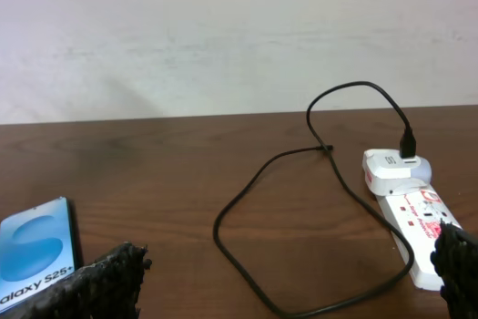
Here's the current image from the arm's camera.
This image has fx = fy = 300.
Lining my fingers up with the white adapter at pixel (x=398, y=177) takes a sideways move of 13.2 cm to the right.
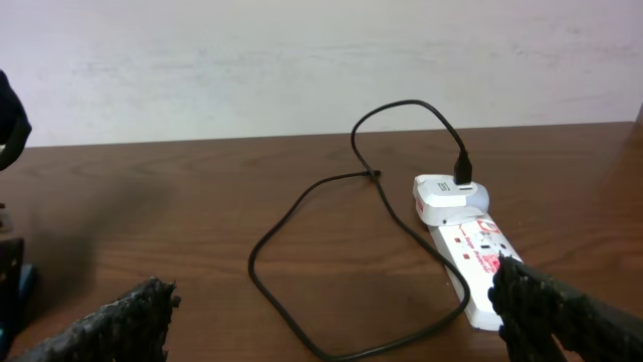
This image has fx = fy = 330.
Lining my fingers up with the white adapter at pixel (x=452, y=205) takes a sideways move of 13.2 cm to the right.
